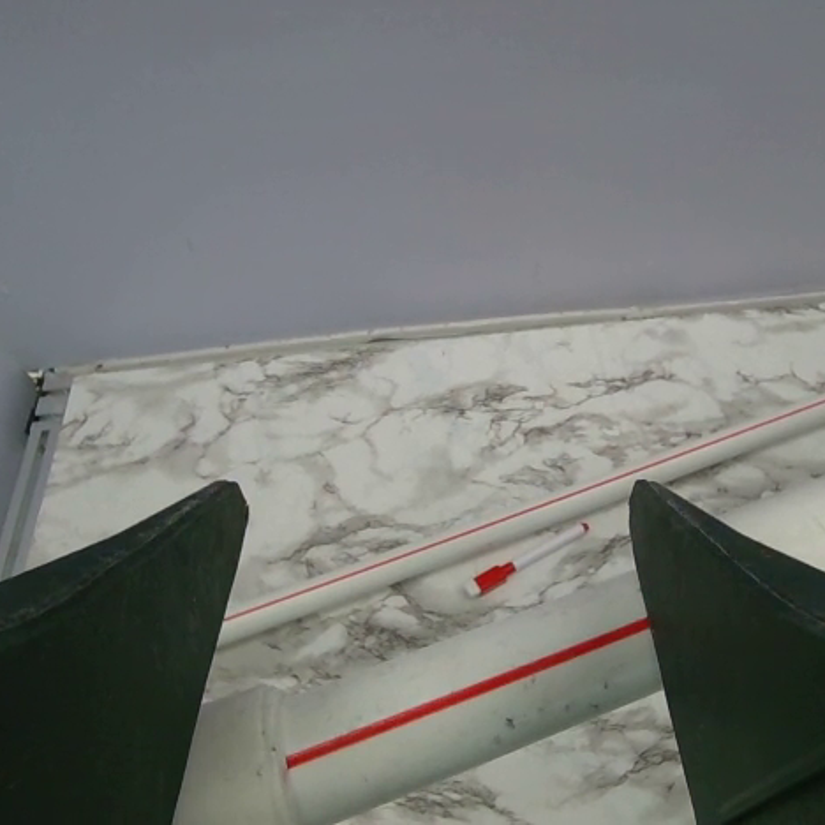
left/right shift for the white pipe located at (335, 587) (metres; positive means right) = -0.096
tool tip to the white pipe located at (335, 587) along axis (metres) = 0.155
